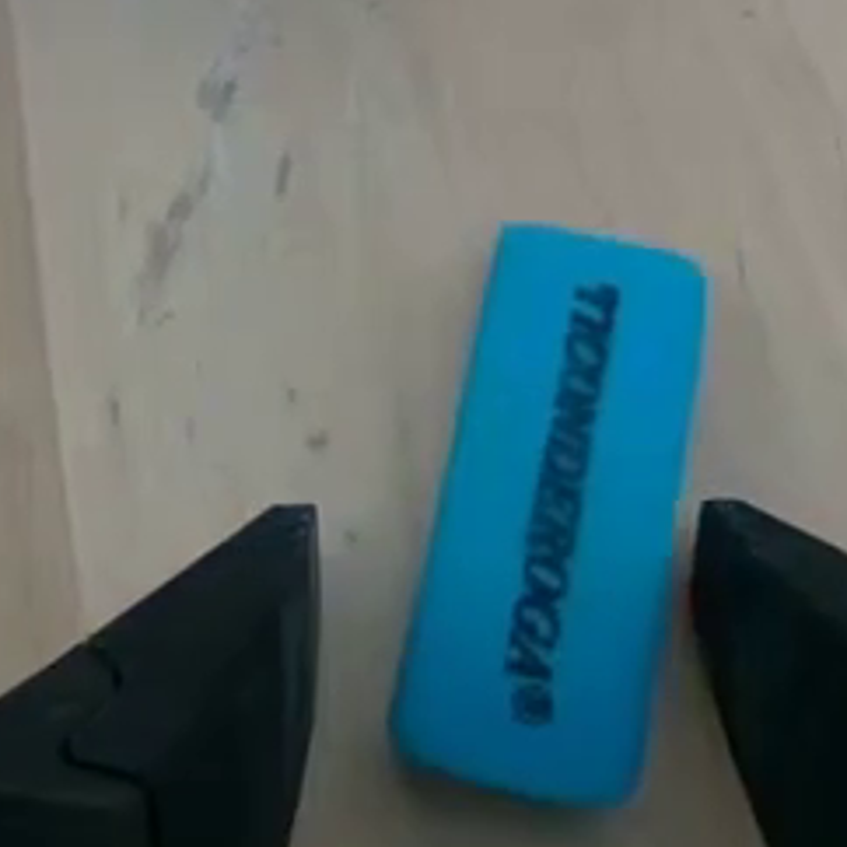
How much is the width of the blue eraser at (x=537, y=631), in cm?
2.1 centimeters
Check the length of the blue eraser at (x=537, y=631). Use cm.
5.2 centimeters
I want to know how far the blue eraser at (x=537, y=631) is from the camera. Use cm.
9.7 centimeters
